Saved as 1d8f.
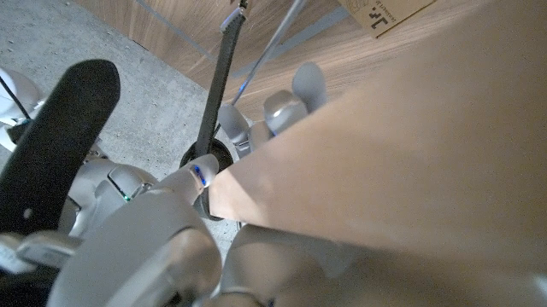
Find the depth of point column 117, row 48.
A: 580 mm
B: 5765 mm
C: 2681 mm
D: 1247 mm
A: 580 mm
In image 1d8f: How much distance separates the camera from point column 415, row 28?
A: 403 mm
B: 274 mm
B: 274 mm
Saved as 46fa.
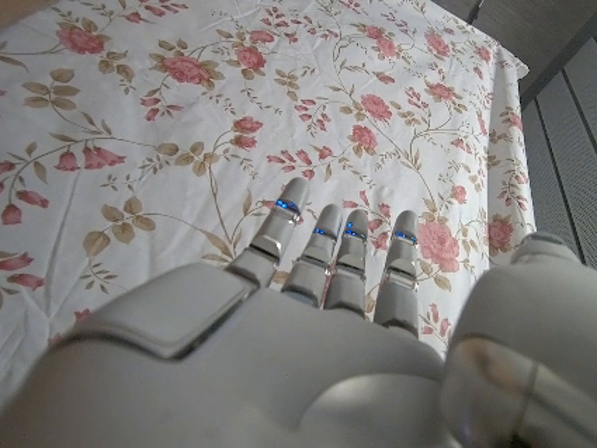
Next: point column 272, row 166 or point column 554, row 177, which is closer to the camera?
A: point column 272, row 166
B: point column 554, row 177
A: point column 272, row 166
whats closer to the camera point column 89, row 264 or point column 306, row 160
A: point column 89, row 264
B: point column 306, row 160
A: point column 89, row 264
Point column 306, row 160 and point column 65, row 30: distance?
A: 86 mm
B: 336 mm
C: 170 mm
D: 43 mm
B: 336 mm
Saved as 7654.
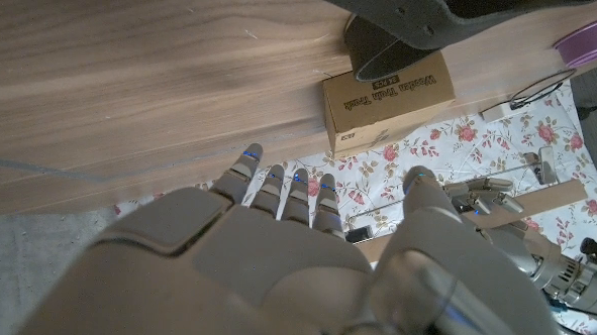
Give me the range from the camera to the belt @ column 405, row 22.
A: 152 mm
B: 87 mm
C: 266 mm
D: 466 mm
A: 152 mm
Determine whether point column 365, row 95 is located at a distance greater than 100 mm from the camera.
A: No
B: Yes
B: Yes
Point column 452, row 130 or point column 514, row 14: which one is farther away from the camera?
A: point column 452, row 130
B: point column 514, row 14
A: point column 452, row 130
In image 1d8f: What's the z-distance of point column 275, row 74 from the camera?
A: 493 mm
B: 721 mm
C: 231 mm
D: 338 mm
A: 493 mm
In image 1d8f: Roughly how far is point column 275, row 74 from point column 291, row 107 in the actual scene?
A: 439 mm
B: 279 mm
A: 439 mm
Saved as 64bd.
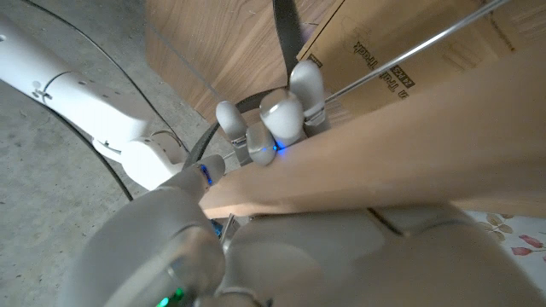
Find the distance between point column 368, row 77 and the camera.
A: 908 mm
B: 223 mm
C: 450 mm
B: 223 mm
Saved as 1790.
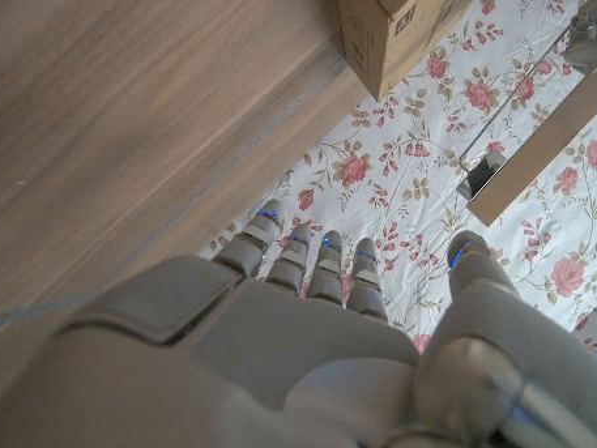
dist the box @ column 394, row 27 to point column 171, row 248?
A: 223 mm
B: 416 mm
B: 416 mm
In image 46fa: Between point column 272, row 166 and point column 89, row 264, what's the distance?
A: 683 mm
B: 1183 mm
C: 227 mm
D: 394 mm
C: 227 mm
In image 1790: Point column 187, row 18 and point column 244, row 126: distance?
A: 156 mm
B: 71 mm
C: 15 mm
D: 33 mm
A: 156 mm
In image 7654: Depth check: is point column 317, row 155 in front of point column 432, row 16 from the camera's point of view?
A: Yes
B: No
B: No
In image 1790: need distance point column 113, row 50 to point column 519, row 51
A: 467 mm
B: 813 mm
B: 813 mm
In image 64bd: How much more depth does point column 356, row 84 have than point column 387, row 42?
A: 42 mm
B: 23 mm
A: 42 mm
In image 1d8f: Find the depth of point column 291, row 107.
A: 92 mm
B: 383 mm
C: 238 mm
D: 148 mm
A: 92 mm
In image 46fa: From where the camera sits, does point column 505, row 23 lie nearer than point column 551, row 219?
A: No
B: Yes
A: No
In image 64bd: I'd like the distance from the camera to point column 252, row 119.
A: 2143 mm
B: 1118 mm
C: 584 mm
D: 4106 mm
C: 584 mm
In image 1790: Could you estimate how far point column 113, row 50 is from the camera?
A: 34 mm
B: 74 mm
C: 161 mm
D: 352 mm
C: 161 mm
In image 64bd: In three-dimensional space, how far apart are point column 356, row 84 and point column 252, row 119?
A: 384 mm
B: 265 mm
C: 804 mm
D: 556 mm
A: 384 mm
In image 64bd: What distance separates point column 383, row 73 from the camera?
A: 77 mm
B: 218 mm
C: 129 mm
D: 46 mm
B: 218 mm
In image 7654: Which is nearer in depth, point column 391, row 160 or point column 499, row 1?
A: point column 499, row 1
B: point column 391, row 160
A: point column 499, row 1
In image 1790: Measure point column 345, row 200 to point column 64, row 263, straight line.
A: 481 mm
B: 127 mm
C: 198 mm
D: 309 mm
A: 481 mm
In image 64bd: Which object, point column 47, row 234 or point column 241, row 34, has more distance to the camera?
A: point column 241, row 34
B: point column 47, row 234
B: point column 47, row 234
